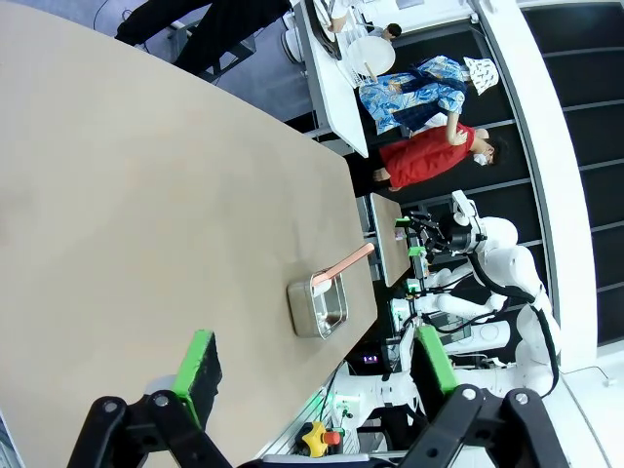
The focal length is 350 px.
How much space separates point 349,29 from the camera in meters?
1.575

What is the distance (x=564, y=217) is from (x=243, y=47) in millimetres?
3607

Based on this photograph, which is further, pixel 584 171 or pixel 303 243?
pixel 584 171

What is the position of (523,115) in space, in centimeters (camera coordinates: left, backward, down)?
(-238.6, -331.5, -139.1)

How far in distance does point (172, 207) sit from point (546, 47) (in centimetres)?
455.0

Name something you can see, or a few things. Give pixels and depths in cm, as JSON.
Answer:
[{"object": "white side table", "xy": [327, 73], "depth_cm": 131.3}]

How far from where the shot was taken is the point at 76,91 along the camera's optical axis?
29.8 centimetres

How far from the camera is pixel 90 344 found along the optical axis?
0.277 meters

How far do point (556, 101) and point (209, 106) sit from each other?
4145 mm

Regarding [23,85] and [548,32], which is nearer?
[23,85]

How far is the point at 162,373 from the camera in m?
0.339

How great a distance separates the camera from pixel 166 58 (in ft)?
5.433

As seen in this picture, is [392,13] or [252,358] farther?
[392,13]

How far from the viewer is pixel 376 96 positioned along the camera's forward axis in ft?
6.392

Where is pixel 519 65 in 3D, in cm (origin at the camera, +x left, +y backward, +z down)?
(-241.2, -325.3, -200.8)

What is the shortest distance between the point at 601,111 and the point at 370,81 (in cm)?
316.8

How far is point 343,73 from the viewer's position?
5.205 ft

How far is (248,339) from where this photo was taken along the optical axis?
1.685 feet
